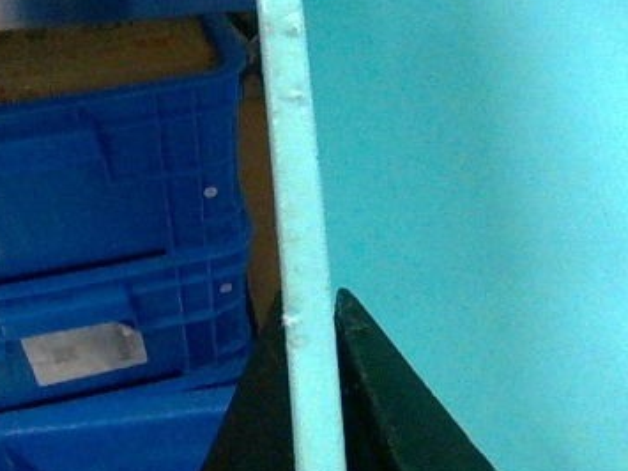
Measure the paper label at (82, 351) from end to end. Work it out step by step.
Actual span ≈ 9.4 cm
Edges: (31, 363), (141, 339)
Span in pixels = √((141 − 31)² + (363 − 339)²) = 113 px
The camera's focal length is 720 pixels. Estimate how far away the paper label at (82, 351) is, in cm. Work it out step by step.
Distance = focal length × actual span ÷ span in pixels = 720 × 9.4 ÷ 113 = 59.9 cm
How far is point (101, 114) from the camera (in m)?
0.49
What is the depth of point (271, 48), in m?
0.07
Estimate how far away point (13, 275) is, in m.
0.55
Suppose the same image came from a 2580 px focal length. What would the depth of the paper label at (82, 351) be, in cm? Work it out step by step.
Distance = focal length × actual span ÷ span in pixels = 2580 × 9.4 ÷ 113 = 214.6 cm
